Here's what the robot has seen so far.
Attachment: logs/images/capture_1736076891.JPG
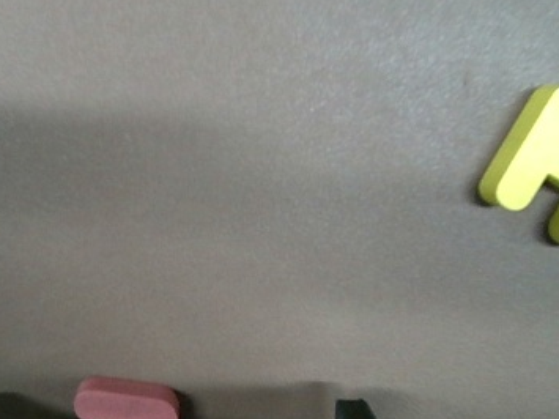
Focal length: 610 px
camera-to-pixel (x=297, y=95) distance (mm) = 146
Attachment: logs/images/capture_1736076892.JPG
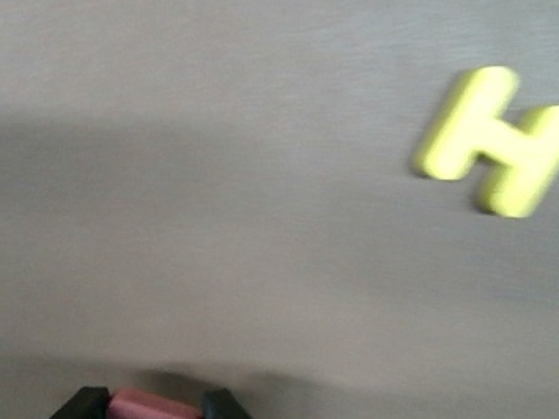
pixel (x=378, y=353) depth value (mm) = 175
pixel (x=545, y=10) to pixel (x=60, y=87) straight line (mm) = 128
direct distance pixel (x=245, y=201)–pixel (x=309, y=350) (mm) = 46
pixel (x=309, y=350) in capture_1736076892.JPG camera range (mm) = 173
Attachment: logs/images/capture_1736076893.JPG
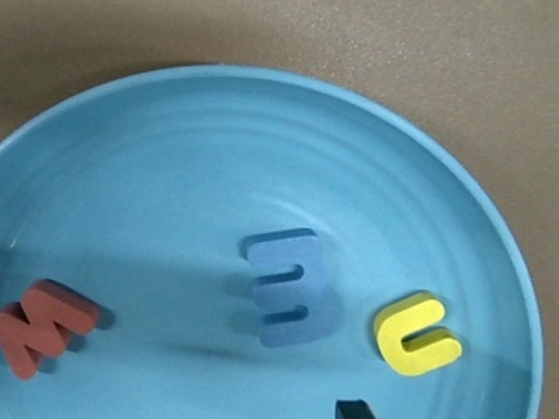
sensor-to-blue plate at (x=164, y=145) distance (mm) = 187
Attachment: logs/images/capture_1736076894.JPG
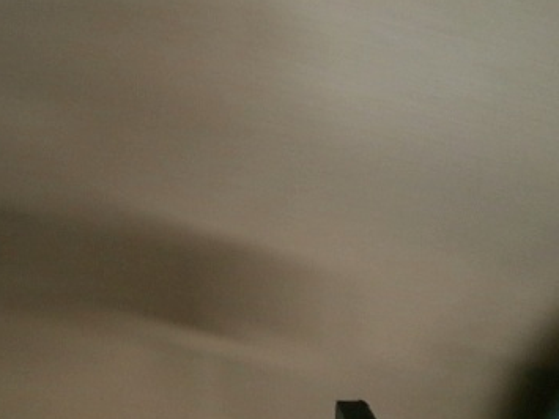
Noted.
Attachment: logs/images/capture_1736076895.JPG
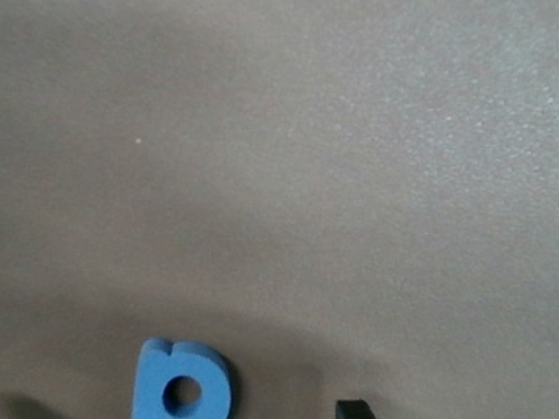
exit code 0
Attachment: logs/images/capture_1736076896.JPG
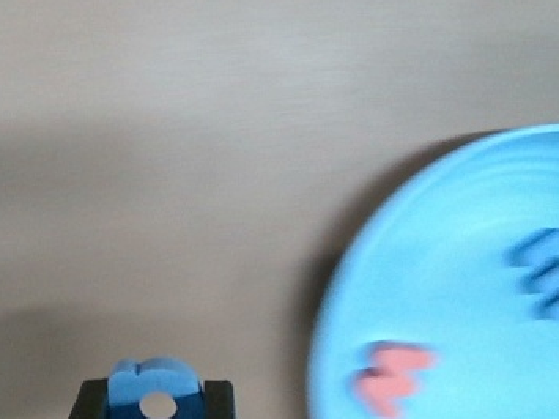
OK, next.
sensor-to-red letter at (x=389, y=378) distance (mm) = 268
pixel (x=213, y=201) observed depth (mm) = 248
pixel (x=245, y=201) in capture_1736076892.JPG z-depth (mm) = 164
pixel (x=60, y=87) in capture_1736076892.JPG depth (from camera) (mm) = 154
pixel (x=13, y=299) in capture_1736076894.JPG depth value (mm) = 205
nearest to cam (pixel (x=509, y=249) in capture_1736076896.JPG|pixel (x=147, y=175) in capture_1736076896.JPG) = pixel (x=147, y=175) in capture_1736076896.JPG
